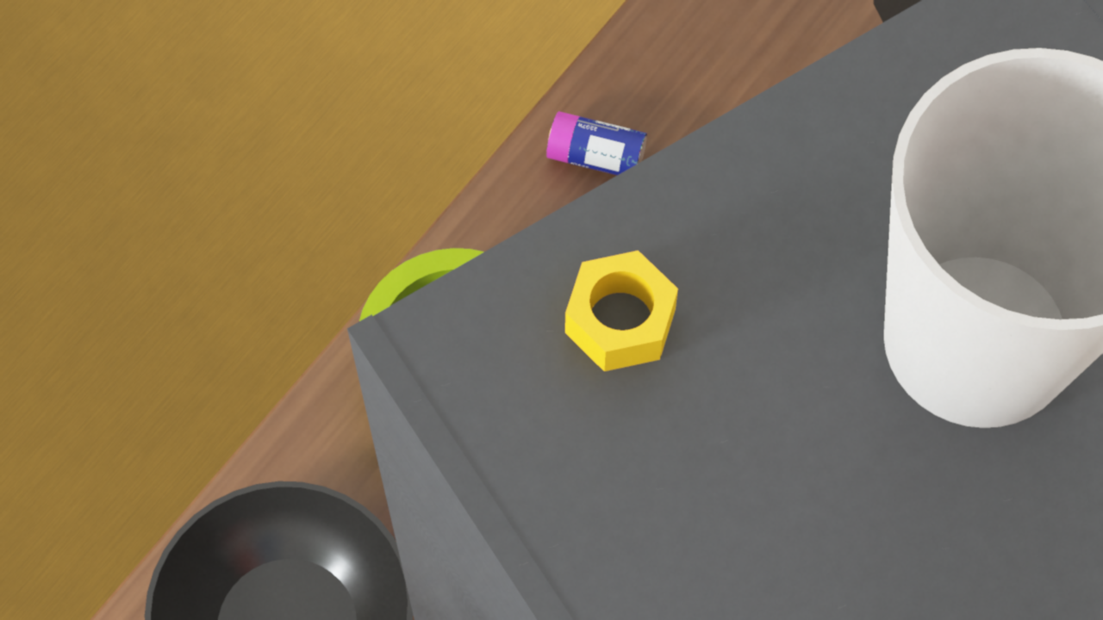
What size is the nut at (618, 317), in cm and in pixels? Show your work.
Physical span ≈ 4.0 cm
Edge pixels: (602, 369), (639, 251)
Span in pixels = √((639 − 602)² + (369 − 251)²) = 124 px
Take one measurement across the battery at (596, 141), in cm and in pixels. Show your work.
Physical span ≈ 2.6 cm
Edge pixels: (590, 168), (601, 122)
Span in pixels = √((601 − 590)² + (168 − 122)²) = 47 px
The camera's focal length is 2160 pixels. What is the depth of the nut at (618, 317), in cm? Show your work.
Distance = focal length × physical span / span in pixels = 2160 × 4.0 / 124 = 69.7 cm
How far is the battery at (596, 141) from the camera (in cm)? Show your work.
Distance = focal length × physical span / span in pixels = 2160 × 2.6 / 47 = 119.5 cm
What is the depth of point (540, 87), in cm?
212.6
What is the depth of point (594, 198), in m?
0.723
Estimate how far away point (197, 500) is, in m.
1.106
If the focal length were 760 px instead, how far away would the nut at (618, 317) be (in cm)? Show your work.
Distance = focal length × physical span / span in pixels = 760 × 4.0 / 124 = 24.5 cm
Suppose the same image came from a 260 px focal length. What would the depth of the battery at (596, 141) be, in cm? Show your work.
Distance = focal length × physical span / span in pixels = 260 × 2.6 / 47 = 14.4 cm
